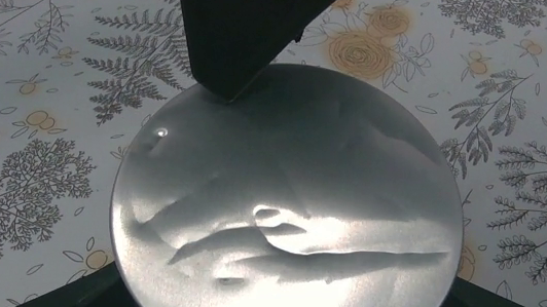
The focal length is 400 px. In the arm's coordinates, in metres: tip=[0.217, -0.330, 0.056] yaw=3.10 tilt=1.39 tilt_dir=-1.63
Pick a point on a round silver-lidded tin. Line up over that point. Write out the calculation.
Round silver-lidded tin: at (289, 230)
Where the gripper would land: (277, 252)
Offset right in the picture: about -0.001 m
Offset up in the picture: about -0.019 m, ignoring height (the point only appears above the landing spot because of the viewpoint)
Picture right, in the arm's axes = (cos(yaw), sin(yaw)) = (cos(3.10), sin(3.10)) = (-0.999, 0.042)
Picture up, in the arm's axes = (-sin(yaw), cos(yaw)) = (-0.042, -0.999)
Move = offset right * picture right + offset up * picture up = -0.001 * (-0.999, 0.042) + (-0.019) * (-0.042, -0.999) = (0.002, 0.019) m
New position = tip + move = (0.217, -0.330) + (0.002, 0.019) = (0.219, -0.311) m
Length of the move = sqrt(0.002^2 + 0.019^2) = 0.019 m
Already lined up (within 0.02 m)? 0.019 < 0.02, so yes
